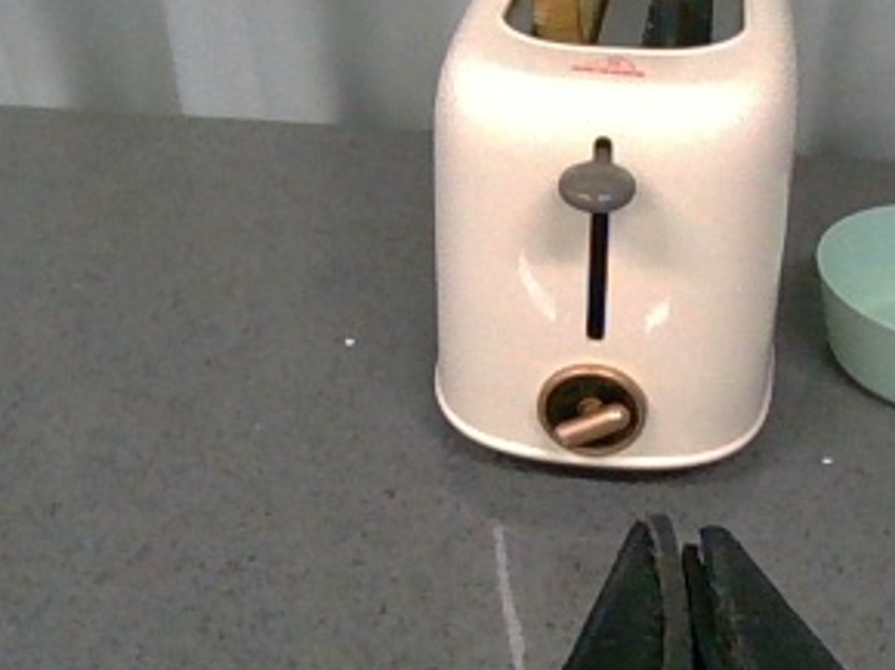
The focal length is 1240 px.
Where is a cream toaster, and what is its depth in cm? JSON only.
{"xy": [612, 168], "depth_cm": 38.6}
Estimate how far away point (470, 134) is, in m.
0.408
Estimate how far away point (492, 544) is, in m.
0.446
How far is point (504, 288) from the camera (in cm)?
42.9
